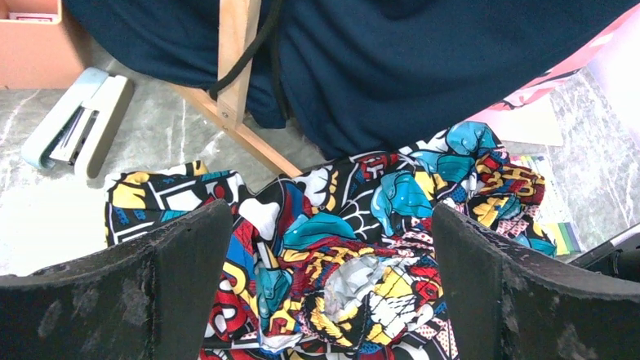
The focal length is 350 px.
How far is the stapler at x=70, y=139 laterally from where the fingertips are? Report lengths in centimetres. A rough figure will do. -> left: 23
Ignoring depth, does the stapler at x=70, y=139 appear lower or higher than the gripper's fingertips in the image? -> higher
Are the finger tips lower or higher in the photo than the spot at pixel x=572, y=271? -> higher
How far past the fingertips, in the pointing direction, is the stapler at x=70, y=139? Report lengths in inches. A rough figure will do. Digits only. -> 5
